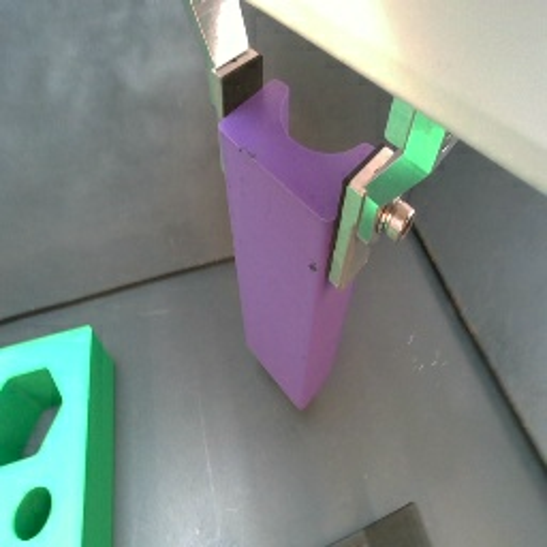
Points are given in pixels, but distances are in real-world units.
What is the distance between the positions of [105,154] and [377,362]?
28.3 cm

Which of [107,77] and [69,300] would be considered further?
[69,300]

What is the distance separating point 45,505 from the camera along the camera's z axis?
0.731ft

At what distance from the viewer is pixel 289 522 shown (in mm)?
242

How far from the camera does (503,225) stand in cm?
29.8

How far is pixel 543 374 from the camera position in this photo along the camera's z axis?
0.261 meters

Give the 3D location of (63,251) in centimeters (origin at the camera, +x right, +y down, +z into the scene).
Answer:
(-19.0, -1.7, 30.9)

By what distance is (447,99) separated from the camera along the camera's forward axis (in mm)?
63

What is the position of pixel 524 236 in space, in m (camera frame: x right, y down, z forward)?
(0.222, -0.026, 0.285)

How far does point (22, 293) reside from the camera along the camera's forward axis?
1.013 feet

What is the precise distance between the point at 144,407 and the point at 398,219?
0.805ft

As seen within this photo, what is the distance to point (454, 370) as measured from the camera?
295 millimetres

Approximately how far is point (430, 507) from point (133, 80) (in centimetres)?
35.9

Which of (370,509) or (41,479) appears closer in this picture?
(41,479)

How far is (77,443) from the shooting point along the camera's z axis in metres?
0.217

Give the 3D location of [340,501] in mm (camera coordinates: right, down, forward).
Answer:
(55, 126, 248)

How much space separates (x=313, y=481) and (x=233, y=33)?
0.231 m

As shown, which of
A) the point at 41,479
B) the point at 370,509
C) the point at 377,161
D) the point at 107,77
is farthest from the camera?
the point at 107,77

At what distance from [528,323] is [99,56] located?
403mm

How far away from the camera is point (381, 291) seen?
13.09 inches

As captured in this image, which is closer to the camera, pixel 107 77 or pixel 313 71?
pixel 107 77

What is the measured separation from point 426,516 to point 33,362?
11.85 inches

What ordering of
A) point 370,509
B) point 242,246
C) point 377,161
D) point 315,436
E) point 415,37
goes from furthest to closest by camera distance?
point 315,436
point 370,509
point 242,246
point 377,161
point 415,37
